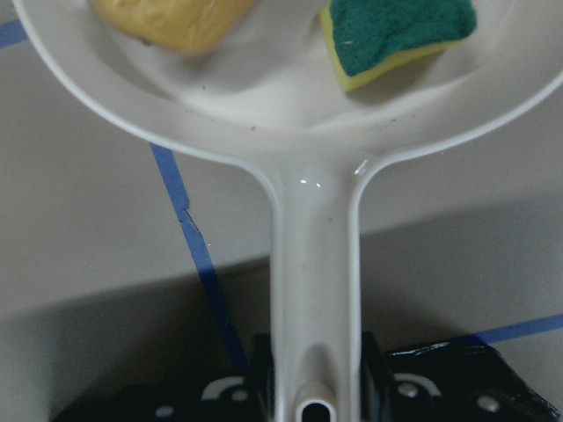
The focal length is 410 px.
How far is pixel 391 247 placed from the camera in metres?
0.23

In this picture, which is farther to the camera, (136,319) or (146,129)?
(136,319)

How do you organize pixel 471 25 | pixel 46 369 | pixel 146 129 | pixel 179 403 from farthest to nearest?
pixel 46 369 > pixel 471 25 > pixel 146 129 > pixel 179 403

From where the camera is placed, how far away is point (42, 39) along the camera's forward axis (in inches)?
6.43

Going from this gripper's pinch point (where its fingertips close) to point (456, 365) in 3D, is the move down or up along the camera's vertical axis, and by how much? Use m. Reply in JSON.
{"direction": "down", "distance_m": 0.028}

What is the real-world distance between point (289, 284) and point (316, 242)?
0.02m

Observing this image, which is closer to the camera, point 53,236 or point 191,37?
point 191,37

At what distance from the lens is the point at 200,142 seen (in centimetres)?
17.9

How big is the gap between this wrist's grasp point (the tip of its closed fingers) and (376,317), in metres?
0.09

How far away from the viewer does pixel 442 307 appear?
0.24 m

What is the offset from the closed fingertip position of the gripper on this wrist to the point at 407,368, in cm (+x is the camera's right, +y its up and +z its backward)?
(5.9, -3.2, -7.3)

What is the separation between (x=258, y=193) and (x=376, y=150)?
7.3 centimetres

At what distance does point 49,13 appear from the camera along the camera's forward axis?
16.8 cm

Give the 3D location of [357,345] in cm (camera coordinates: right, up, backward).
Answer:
(2.6, -4.6, -14.2)

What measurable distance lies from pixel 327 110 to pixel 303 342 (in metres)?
0.11

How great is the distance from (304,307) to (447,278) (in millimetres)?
126

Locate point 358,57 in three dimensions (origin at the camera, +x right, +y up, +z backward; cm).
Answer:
(3.5, 7.1, -18.7)

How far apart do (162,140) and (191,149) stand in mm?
12

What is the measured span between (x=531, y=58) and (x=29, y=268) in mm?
279

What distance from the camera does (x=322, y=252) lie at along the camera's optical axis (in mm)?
145

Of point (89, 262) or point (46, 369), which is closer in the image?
point (89, 262)

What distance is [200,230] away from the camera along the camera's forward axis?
23.0cm

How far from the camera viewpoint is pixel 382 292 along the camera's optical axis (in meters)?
0.24

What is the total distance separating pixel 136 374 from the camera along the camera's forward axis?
0.851 ft

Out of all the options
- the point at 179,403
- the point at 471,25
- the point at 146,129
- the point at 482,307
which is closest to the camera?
the point at 179,403

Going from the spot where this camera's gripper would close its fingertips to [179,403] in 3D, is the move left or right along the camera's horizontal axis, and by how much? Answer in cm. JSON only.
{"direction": "left", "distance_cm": 4.0}

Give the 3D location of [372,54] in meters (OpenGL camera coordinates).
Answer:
(0.041, 0.072, -0.185)
